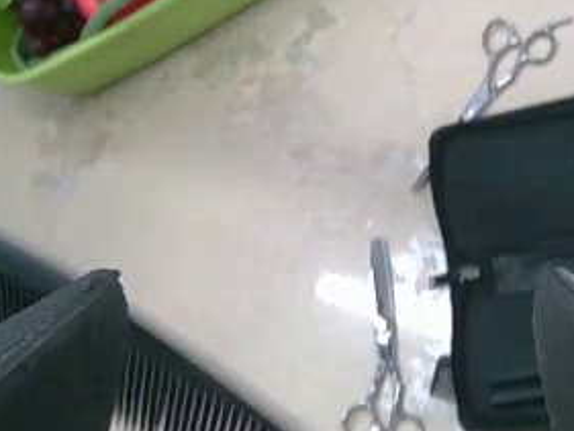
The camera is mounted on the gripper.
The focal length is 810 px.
Which of the point at column 193, row 254 or the point at column 548, row 66 is the shorter distance from the camera?
1) the point at column 193, row 254 2) the point at column 548, row 66
=> 2)
How far does the camera sit from the point at column 540, row 141?
1) 110.3 cm 2) 226.6 cm 3) 53.7 cm
=> 3)
Which object lies further away from the lens, the point at column 121, row 233 or the point at column 438, row 272?
1) the point at column 121, row 233 2) the point at column 438, row 272
=> 1)
What is the distance between the camera and the point at column 421, row 162?
1) 120.7 cm 2) 58.7 cm
=> 2)
Work out how far the point at column 374, row 325 is from the camera's viewpoint.
1) 56.1 cm 2) 5.7 cm 3) 12.3 cm 4) 26.2 cm
=> 1)
Tell me the distance between the point at column 121, row 233 and the point at column 374, row 325.
1) 25.2 cm 2) 12.1 cm
=> 1)
